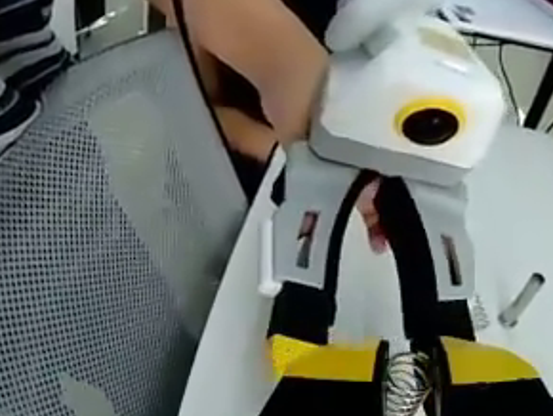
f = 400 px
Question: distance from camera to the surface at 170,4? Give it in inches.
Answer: 9.7 inches.

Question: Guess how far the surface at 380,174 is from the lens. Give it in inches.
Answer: 7.4 inches.

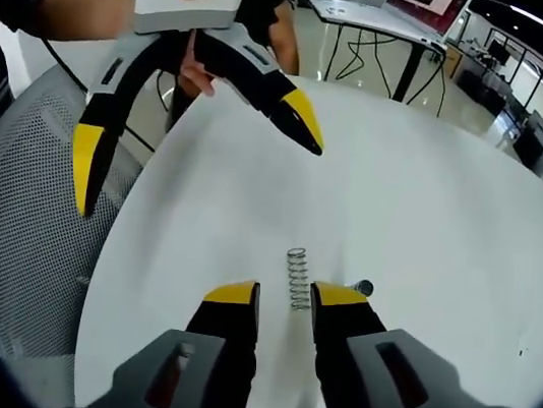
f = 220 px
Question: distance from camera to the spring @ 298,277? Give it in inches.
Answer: 6.7 inches.

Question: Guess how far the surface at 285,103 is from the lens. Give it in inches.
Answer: 5.2 inches.

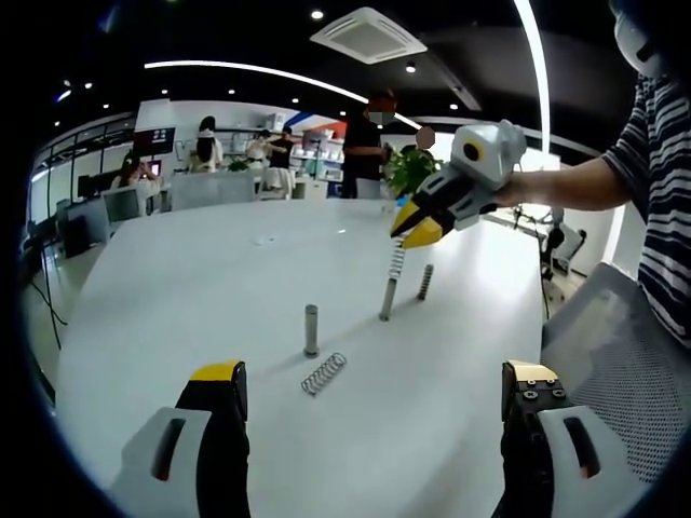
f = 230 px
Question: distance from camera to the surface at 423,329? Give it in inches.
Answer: 11.3 inches.

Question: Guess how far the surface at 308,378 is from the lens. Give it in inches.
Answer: 7.4 inches.

